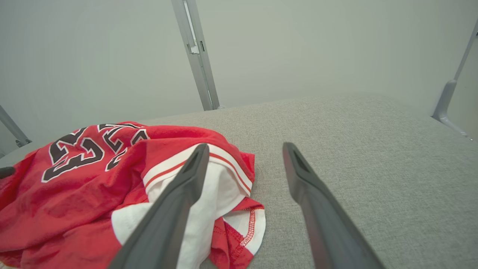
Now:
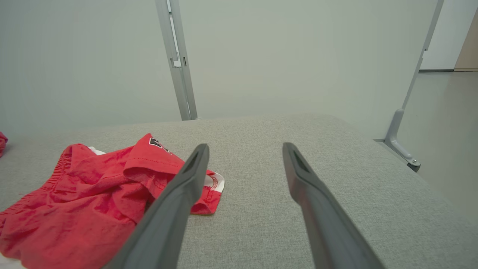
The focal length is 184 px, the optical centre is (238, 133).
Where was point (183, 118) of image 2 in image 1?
[204, 107]
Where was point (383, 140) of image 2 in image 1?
[434, 117]
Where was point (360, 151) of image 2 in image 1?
[428, 135]
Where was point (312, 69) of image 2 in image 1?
[346, 41]
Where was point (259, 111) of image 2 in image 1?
[286, 94]
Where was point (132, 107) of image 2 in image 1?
[153, 100]
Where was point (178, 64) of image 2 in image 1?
[196, 50]
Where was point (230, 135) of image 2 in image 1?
[262, 124]
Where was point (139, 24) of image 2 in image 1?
[151, 10]
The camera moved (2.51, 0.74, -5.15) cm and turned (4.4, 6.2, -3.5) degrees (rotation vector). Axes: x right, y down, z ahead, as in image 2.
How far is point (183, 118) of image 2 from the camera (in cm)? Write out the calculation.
Same point in image 1: (204, 107)
Lens distortion: small
Without the rotation = (204, 107) rotated by (-4.4, -6.2, 3.5) degrees = (185, 118)
Shift in x = 185 − 183 = 2 px, too small to triangulate
Depth by eye ≈ 83.4 cm
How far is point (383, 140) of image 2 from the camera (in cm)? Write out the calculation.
Same point in image 1: (434, 117)
Lens distortion: too large to triangulate
Depth by eye ≈ 93.5 cm
